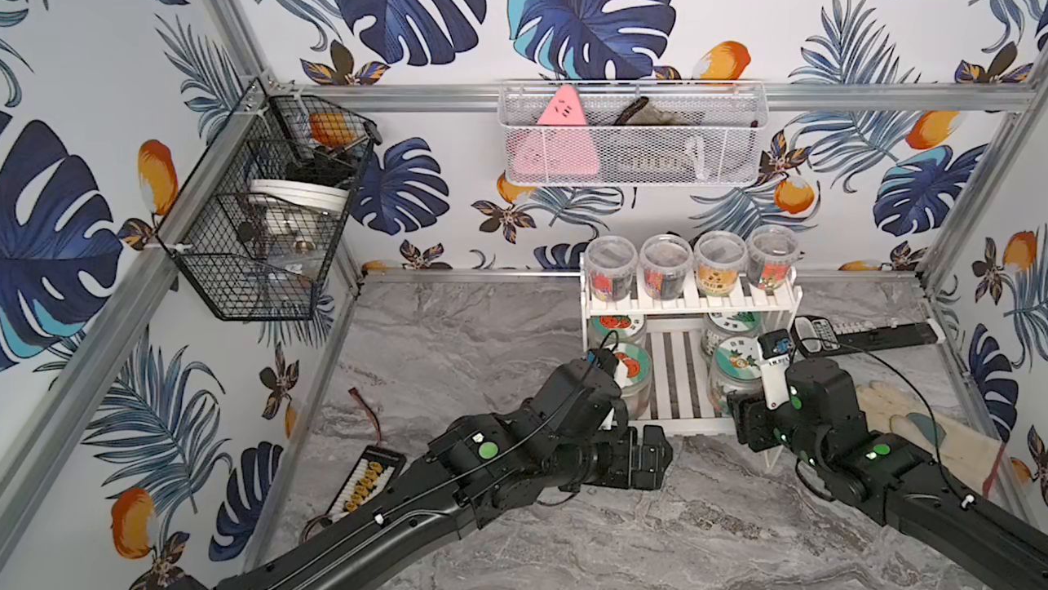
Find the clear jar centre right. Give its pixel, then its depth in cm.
(774, 251), 79.8 cm
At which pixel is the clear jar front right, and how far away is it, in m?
(721, 257), 0.795 m
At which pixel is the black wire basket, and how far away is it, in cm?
(273, 224), 92.6 cm
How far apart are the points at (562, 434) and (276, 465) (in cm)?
71.2
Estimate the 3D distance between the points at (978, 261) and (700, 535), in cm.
73.9
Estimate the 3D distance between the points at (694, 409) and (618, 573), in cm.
25.8
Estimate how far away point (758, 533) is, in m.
0.909
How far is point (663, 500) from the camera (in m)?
0.941
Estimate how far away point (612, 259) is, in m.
0.790
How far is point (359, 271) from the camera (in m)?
1.257
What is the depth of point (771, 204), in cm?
115.1
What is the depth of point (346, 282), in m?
1.241
